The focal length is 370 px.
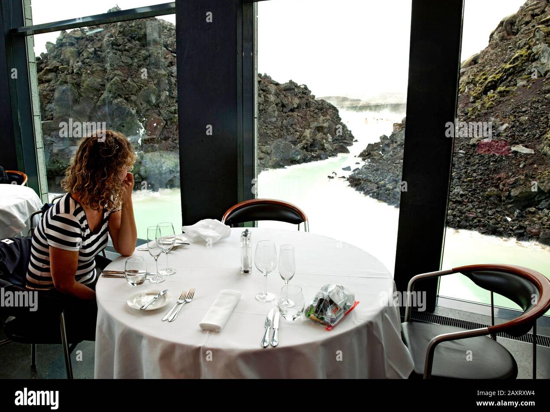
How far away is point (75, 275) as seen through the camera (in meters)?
1.66

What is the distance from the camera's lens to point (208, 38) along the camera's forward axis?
3.10 meters

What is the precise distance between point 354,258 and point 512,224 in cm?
162

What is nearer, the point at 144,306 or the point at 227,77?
the point at 144,306

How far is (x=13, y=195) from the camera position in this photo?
9.92 feet

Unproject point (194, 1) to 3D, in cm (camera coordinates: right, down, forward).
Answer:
(-68, -172, 308)

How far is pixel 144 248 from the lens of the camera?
198cm

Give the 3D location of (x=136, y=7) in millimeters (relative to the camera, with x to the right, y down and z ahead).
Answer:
(-1336, -1912, 3538)

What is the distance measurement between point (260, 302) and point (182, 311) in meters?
0.28

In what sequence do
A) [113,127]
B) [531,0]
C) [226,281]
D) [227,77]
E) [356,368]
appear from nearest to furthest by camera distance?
[356,368], [226,281], [531,0], [227,77], [113,127]

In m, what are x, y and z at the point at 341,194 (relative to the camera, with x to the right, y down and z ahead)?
(0.58, -0.10, 3.21)

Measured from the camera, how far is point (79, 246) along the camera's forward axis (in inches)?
65.4

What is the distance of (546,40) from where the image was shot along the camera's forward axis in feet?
7.92

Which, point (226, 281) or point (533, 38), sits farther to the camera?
point (533, 38)

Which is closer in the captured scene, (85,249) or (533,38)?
(85,249)

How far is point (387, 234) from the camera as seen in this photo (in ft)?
9.87

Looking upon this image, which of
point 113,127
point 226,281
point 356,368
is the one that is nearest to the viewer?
point 356,368

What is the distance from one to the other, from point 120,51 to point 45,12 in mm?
1184

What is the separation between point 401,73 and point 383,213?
1.09 meters

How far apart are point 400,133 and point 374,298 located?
1805 millimetres

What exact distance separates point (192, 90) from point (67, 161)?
2.29 metres

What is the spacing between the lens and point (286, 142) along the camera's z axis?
330 centimetres

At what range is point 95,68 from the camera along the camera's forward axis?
4.08 m
